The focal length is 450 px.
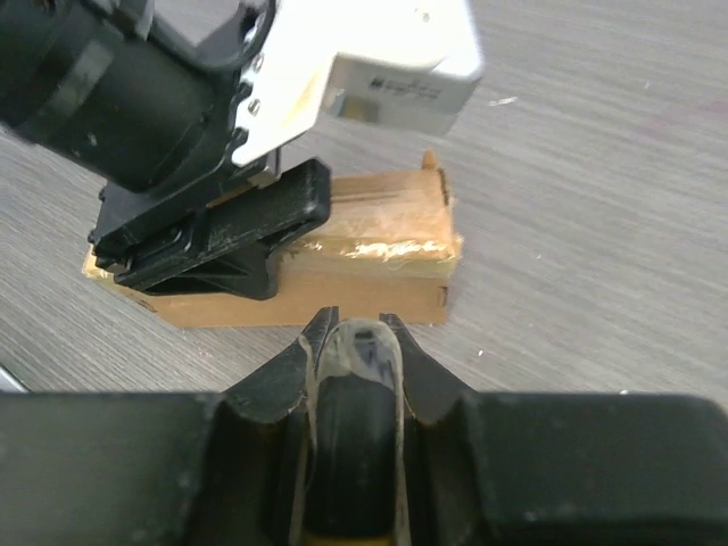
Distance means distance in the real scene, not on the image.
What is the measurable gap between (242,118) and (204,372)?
0.200m

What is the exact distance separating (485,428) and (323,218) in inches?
4.47

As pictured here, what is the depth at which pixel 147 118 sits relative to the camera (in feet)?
0.429

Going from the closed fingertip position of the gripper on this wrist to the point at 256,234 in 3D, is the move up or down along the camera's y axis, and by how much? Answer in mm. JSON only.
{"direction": "up", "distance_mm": 30}

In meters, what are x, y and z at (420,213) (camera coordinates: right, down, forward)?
(0.025, -0.027, 0.202)

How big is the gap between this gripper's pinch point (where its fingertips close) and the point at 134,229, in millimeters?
86

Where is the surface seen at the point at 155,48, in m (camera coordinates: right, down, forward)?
(-0.061, -0.065, 0.128)

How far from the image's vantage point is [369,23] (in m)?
0.109

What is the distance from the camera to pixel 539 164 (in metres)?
0.330

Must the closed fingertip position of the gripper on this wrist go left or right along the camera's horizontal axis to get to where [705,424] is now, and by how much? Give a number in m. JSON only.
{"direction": "right", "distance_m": 0.028}

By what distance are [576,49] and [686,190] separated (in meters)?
0.162

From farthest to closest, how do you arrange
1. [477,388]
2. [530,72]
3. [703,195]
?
[530,72]
[703,195]
[477,388]

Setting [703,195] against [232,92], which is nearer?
[232,92]

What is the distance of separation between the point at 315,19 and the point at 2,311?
34.4 cm

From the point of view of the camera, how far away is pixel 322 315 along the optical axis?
143 millimetres

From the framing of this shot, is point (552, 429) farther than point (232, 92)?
No

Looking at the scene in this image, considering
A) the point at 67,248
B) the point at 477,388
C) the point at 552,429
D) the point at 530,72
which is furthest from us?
the point at 530,72

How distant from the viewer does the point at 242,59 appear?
0.447 ft

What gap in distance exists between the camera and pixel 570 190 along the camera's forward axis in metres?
0.316

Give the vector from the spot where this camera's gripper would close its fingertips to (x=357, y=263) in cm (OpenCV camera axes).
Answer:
(-0.1, -2.2, 5.3)

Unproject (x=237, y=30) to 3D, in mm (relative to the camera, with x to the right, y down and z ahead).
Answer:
(-42, -79, 144)

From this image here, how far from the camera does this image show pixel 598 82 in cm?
36.1

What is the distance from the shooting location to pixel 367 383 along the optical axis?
8.5 centimetres

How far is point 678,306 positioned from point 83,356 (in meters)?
0.385

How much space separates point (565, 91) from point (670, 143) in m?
0.089

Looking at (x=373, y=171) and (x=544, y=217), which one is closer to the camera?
(x=544, y=217)

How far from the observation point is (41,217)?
1.197 ft
